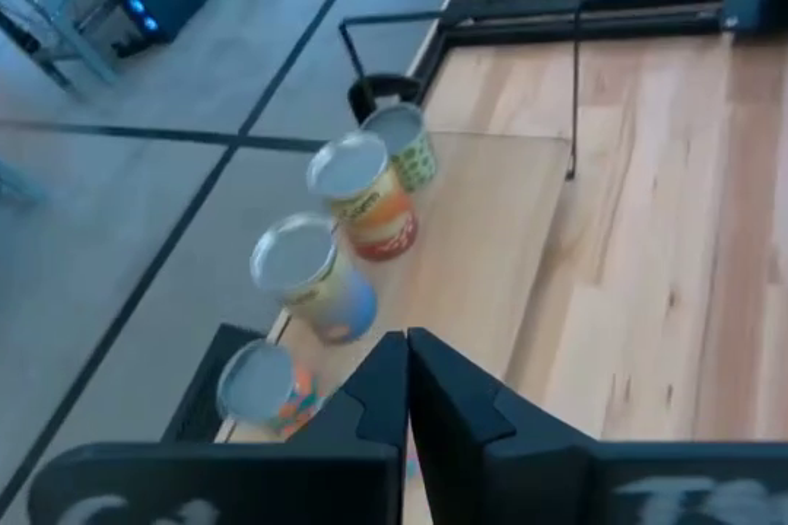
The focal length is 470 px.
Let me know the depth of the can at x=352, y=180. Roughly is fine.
Approximately 36 centimeters
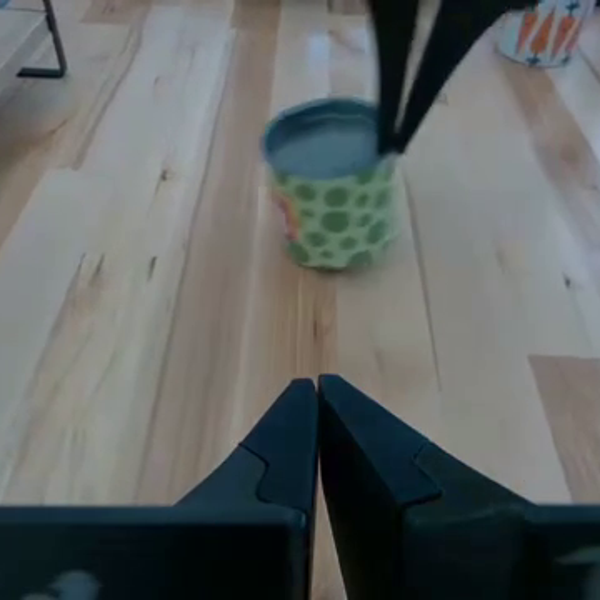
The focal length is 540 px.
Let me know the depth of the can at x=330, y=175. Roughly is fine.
Approximately 24 centimeters
